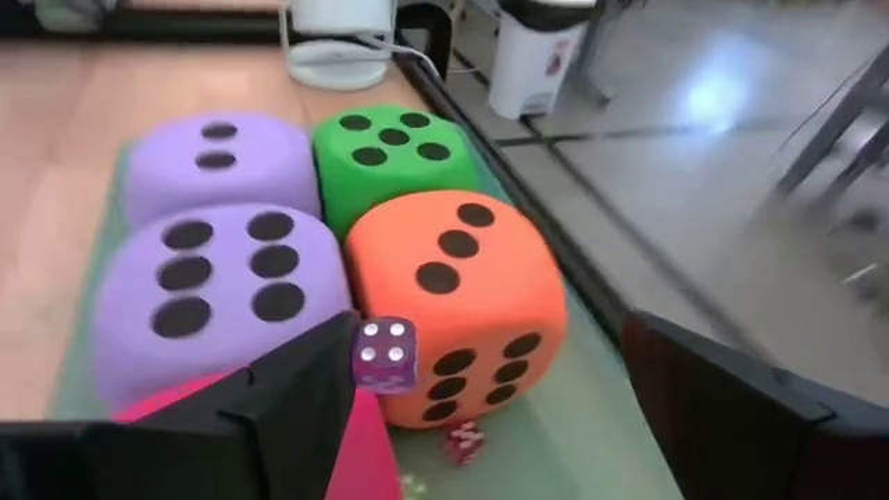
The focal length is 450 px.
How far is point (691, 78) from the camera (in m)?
2.995
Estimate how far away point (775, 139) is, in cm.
247.0
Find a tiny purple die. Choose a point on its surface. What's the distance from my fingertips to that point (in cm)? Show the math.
Where the fingertips would meet: pixel (492, 330), depth ≈ 10.9 cm
Tiny purple die: pixel (385, 353), depth ≈ 9.9 cm
Forward = object depth - fingertip depth = 9.9 - 10.9 = -1.0 cm
Right of the fingertips ≈ -2.5 cm
Down from the fingertips ≈ 0.3 cm
Straight-line distance = √(forward² + right² + down²) = √((-1.0)² + (-2.5)² + 0.3²) = 2.7 cm
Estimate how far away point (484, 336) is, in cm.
15.9
